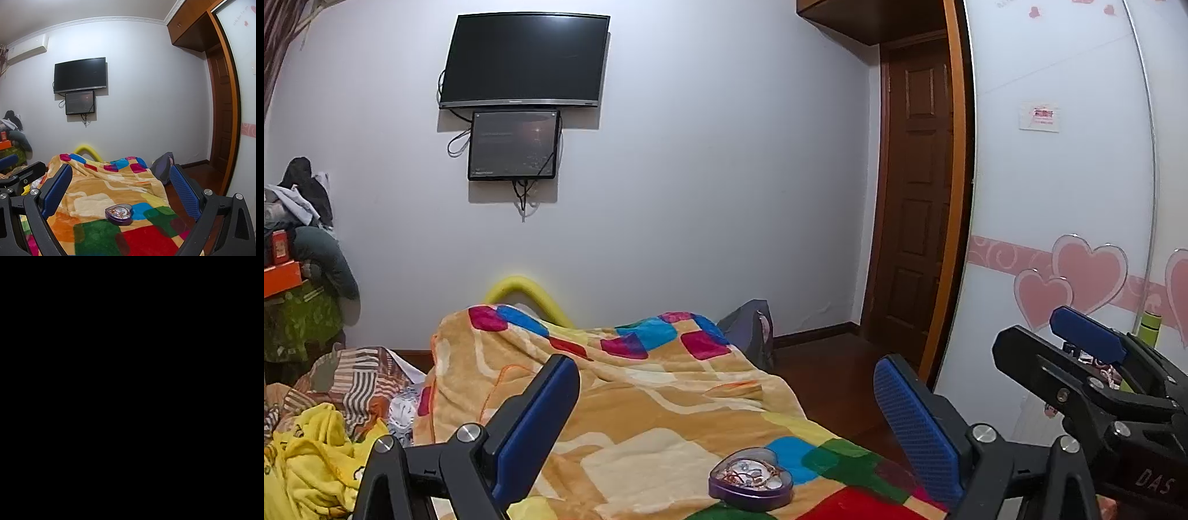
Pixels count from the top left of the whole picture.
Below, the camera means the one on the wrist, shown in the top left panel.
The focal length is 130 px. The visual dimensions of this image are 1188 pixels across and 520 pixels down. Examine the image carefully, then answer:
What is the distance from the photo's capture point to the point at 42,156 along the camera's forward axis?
62.50 inches

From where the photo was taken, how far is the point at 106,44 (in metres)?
1.546

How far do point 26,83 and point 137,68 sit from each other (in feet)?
5.846

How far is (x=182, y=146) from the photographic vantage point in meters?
1.876

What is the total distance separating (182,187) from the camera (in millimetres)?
102

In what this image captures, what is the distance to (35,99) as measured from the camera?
1.486 m

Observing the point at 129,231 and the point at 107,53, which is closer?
the point at 129,231

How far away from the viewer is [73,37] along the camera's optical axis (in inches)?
57.43

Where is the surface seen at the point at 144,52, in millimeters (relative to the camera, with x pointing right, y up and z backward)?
(270, 1135, -1632)

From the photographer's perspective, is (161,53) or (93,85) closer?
(93,85)

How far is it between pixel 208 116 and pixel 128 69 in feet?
5.099

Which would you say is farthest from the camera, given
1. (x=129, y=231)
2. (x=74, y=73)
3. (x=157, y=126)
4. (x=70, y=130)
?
(x=157, y=126)

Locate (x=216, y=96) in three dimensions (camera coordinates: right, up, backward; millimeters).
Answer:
(1486, 535, -1670)

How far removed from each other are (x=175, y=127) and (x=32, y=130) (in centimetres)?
219.1

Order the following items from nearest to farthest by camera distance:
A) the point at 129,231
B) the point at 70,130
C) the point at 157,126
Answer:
1. the point at 129,231
2. the point at 70,130
3. the point at 157,126

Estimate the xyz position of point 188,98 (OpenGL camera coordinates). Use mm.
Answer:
(978, 478, -1801)

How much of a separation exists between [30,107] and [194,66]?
2.747 meters

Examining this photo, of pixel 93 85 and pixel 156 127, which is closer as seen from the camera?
pixel 93 85

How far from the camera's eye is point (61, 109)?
5.143ft

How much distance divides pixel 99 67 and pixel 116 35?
2.142ft

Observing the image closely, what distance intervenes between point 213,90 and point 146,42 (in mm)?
1348

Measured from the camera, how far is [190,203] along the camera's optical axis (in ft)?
0.269

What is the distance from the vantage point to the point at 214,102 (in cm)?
175.5
